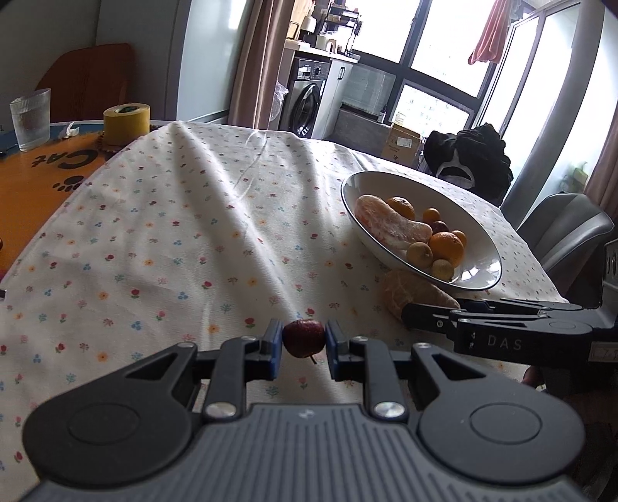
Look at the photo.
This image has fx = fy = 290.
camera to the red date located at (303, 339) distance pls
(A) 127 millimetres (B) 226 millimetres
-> A
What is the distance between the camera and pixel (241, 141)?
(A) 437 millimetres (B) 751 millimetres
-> A
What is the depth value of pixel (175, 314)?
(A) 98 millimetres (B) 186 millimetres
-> B
